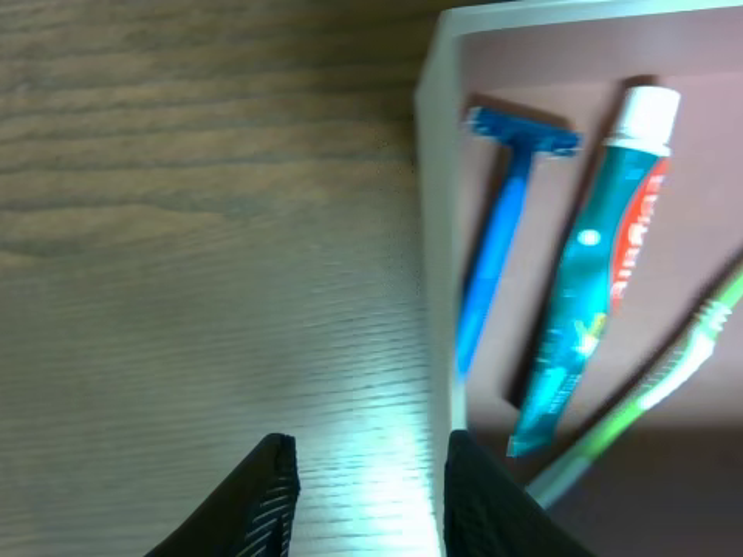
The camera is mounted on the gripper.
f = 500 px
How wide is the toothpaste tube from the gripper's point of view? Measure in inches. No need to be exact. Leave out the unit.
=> 1
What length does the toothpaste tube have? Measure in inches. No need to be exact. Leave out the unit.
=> 6
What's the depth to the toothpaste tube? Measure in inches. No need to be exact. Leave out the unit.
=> 8
